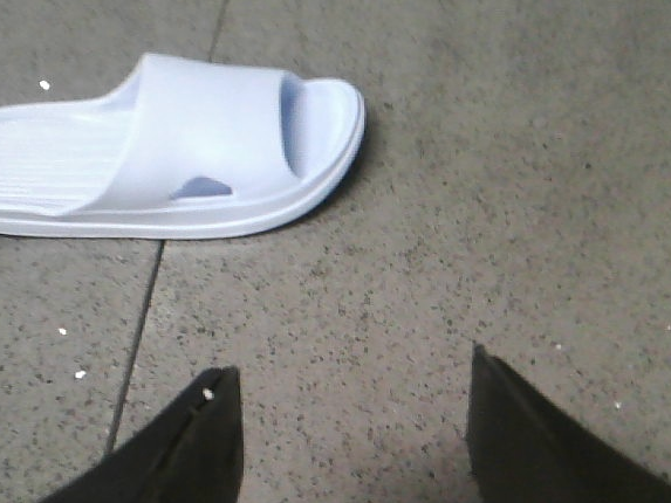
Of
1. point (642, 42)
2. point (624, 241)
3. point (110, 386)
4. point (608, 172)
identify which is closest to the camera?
point (110, 386)

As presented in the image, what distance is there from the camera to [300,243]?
309 mm

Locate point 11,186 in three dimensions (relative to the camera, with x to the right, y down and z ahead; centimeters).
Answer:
(-17.4, -3.5, 31.3)

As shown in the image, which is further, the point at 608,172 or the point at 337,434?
the point at 608,172

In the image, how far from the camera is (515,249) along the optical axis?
30.0cm

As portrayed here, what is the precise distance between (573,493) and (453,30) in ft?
1.284

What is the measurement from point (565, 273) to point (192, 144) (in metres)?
0.198

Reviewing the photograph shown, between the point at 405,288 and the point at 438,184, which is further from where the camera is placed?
the point at 438,184

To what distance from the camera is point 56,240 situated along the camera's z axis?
31.8 centimetres

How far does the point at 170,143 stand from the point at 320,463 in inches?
6.61

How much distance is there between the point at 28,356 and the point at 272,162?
0.150 metres

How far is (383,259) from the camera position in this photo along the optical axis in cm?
30.1

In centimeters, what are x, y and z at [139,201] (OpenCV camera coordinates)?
(-9.9, -2.5, 29.3)

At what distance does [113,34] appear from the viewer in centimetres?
42.4

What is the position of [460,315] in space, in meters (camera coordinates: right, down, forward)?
(0.061, 0.031, 0.280)

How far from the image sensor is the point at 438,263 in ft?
0.976

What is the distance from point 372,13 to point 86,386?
0.319m

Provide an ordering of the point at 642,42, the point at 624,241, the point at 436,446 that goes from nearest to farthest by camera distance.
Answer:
the point at 436,446
the point at 624,241
the point at 642,42

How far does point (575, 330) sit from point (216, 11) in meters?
0.340

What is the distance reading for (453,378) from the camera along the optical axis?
26.2cm

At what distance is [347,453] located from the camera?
9.69 inches

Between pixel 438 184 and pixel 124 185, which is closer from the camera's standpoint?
pixel 124 185

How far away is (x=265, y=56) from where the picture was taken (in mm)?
401
